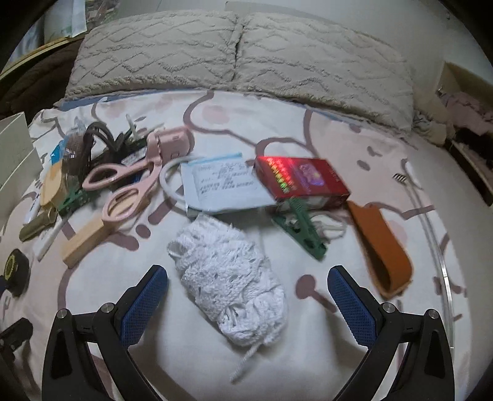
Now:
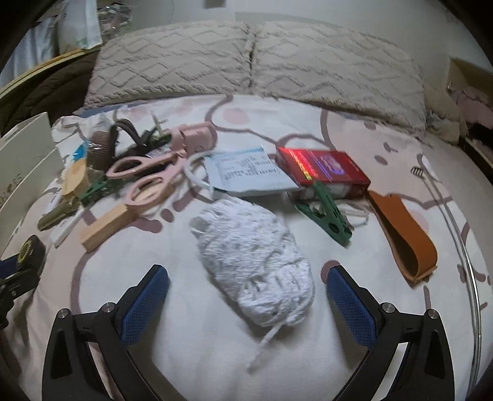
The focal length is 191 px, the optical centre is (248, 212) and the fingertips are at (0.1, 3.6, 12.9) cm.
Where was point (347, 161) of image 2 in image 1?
[328, 170]
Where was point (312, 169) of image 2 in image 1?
[290, 180]
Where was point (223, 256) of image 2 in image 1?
[202, 284]
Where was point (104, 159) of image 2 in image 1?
[79, 167]
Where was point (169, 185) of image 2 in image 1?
[144, 198]
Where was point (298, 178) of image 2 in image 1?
[275, 192]
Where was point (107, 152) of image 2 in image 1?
[82, 159]
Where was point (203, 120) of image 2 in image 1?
[182, 121]
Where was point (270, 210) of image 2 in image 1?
[246, 230]
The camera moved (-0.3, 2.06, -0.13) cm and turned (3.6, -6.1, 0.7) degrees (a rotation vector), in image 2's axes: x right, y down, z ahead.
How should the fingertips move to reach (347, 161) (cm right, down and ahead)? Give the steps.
Same point in image 1: (328, 170)
Lens distortion: too large to triangulate
Depth by eye ≈ 17.7 cm
Right of the camera ≈ 10.6 cm
Down from the camera ≈ -5.4 cm
From the fingertips = (right, down, depth) - fingertips = (10.6, -5.4, 17.7) - (0.1, 3.6, 12.9) = (10.5, -9.0, 4.8) cm
Between the fingers? no
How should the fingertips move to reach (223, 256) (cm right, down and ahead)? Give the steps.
Same point in image 1: (202, 284)
Lens distortion: too large to triangulate
Depth by eye ≈ 8.8 cm
Right of the camera = (x - centre x) * depth / focal length = (223 - 248) * 8.8 / 191 = -1.2 cm
Down from the camera = (y - centre y) * depth / focal length = (256 - 212) * 8.8 / 191 = 2.0 cm
From the fingertips = (right, down, depth) - fingertips = (-1.2, 2.0, 8.8) - (0.1, 3.6, 12.9) = (-1.3, -1.6, -4.1) cm
Between the fingers? no
